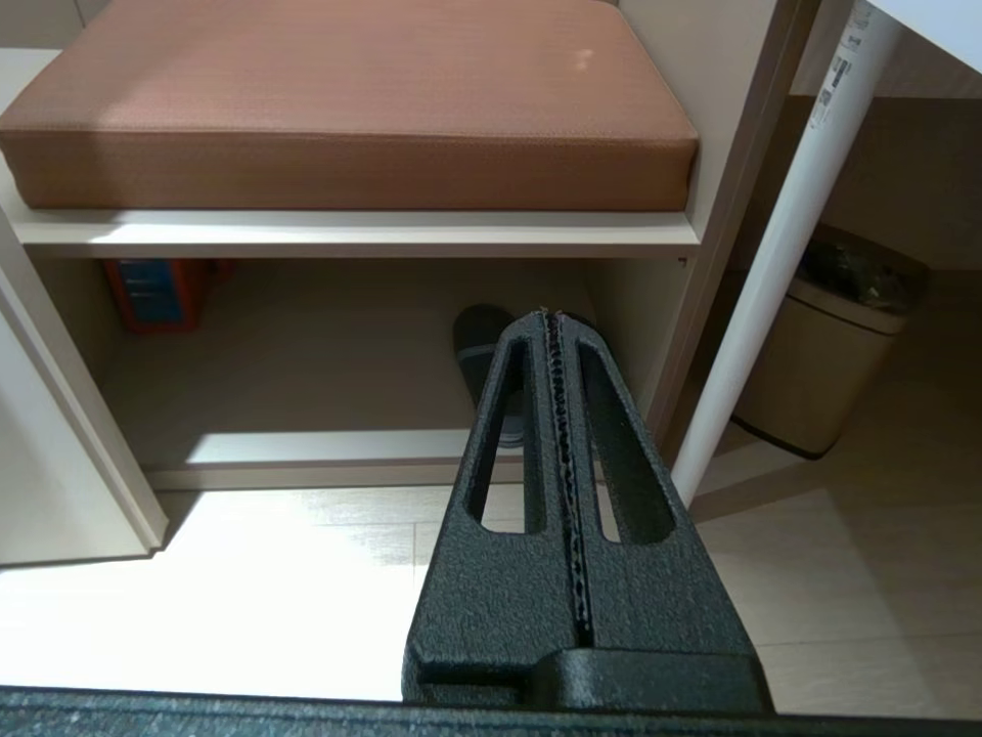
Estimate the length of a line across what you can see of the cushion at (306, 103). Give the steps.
Real size ≈ 66.8 cm
Edge pixels: (12, 103), (679, 105)
Apparent size = √((679 - 12)² + (105 - 103)²) = 667 px
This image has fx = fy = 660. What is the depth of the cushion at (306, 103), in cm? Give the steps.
Depth = focal length · real size / apparent size = 660 · 66.8 / 667 = 66.1 cm
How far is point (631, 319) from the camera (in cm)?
91.6
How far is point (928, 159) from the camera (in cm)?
121.1
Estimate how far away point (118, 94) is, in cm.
64.9
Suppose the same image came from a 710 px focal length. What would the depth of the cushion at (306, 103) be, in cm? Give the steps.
Depth = focal length · real size / apparent size = 710 · 66.8 / 667 = 71.1 cm
